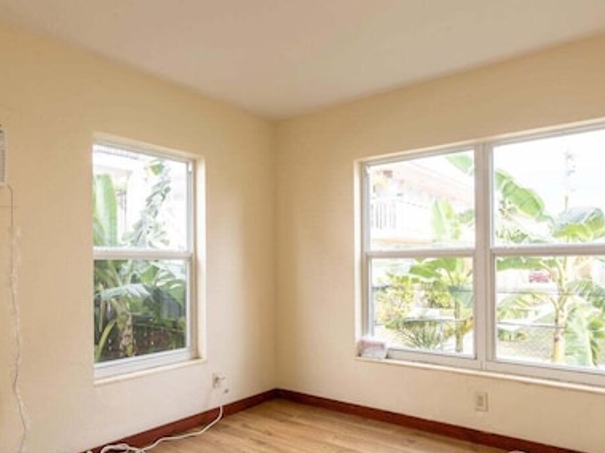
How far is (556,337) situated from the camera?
279 cm

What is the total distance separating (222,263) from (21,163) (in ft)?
5.03

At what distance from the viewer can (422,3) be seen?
2298 millimetres

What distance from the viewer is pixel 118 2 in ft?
7.15

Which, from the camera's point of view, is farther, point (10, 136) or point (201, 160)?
point (201, 160)

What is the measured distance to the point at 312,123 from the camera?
3.79 meters

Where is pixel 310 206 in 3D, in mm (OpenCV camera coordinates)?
(54, -151, 3738)

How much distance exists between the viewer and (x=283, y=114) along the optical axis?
3.82 meters

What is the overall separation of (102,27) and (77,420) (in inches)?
84.0

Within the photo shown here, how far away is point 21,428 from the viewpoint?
217cm

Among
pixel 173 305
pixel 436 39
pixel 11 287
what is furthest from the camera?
pixel 173 305

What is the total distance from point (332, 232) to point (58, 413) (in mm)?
2236

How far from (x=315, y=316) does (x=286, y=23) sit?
216 centimetres

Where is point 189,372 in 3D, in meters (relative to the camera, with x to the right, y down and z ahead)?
(-0.80, 1.03, 3.09)

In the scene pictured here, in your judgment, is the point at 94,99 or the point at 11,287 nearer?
the point at 11,287

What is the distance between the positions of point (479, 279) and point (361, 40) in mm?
1655

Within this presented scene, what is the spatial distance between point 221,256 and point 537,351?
86.9 inches

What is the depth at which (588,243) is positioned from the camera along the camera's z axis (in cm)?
272

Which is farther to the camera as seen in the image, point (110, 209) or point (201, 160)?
point (201, 160)

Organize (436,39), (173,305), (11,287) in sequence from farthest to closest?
(173,305), (436,39), (11,287)

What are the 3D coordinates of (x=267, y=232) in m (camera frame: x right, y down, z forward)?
(-0.31, 0.06, 3.88)

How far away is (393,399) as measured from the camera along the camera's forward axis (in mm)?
3196

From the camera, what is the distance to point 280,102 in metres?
3.56
